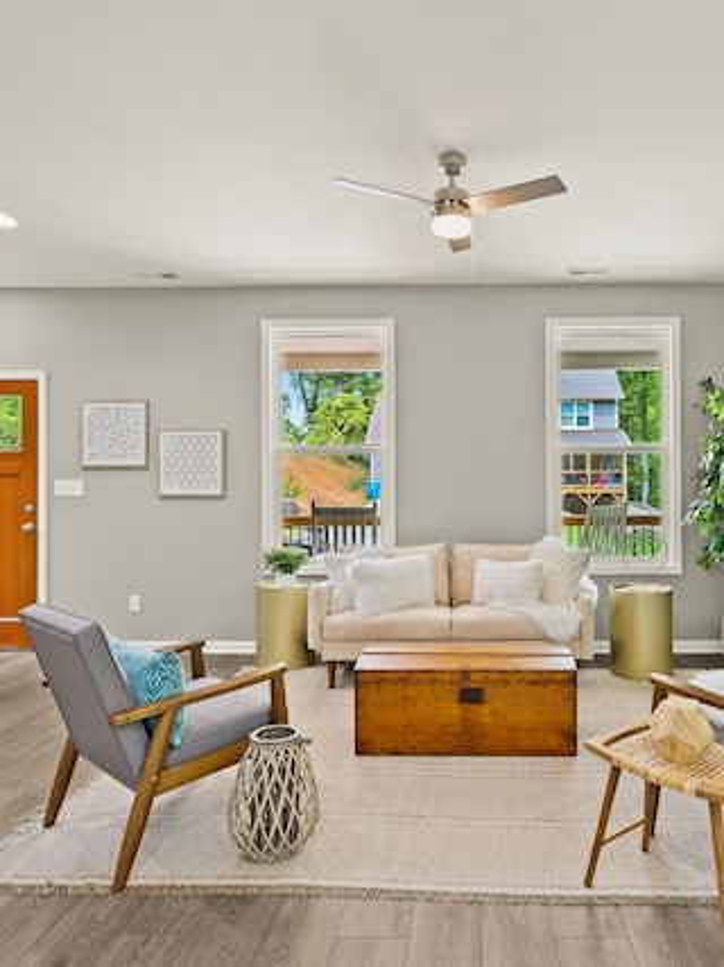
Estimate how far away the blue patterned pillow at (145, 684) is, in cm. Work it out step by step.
Opposite edges: (125, 640), (172, 747)
Real span ≈ 40.5 cm
Span in the image = √((172 - 125)² + (747 - 640)²) = 117 px
Focal length ≈ 720 px
Distance from the camera = focal length · real span / span in the image = 720 · 40.5 / 117 = 249.2 cm
